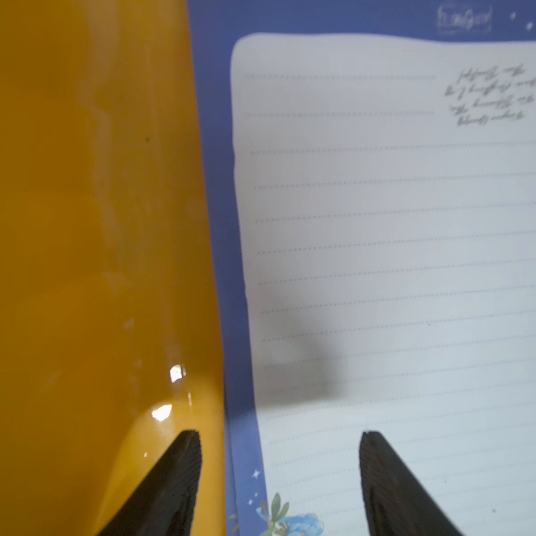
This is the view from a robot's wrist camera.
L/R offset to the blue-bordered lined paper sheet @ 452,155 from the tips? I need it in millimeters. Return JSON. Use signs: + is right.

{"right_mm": 56}

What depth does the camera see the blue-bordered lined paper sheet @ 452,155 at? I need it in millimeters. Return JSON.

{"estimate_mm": 95}

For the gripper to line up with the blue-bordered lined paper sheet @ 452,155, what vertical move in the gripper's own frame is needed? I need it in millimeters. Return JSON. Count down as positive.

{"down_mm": -76}

